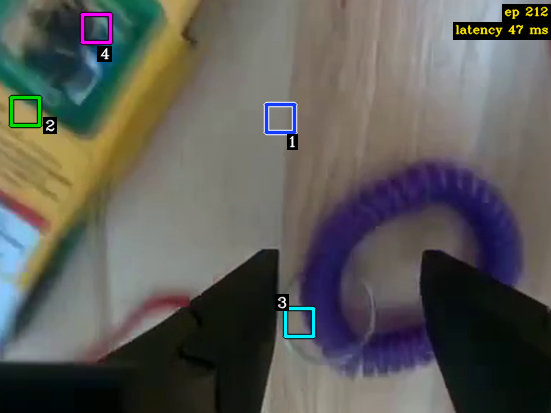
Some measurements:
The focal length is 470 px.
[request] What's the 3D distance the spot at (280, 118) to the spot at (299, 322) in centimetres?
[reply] 5.4 cm
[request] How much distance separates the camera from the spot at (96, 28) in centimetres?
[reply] 9.4 cm
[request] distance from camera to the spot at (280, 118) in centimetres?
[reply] 10.8 cm
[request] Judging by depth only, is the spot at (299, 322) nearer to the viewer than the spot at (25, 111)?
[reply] no
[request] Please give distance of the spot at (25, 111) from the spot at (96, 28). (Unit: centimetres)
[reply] 2.4 cm
